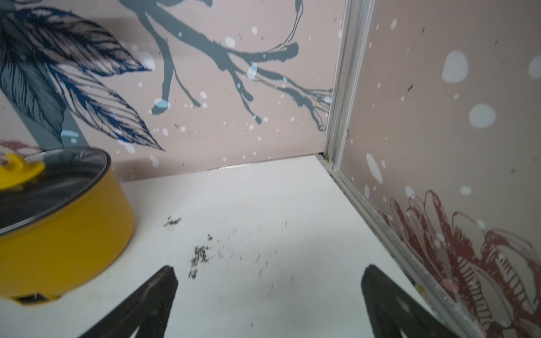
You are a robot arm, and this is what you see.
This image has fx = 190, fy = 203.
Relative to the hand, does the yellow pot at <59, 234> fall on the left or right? left
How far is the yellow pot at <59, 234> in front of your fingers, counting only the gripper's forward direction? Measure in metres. around 0.091 m
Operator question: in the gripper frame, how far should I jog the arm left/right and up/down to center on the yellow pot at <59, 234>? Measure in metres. left by 0.231 m; down by 0.066 m
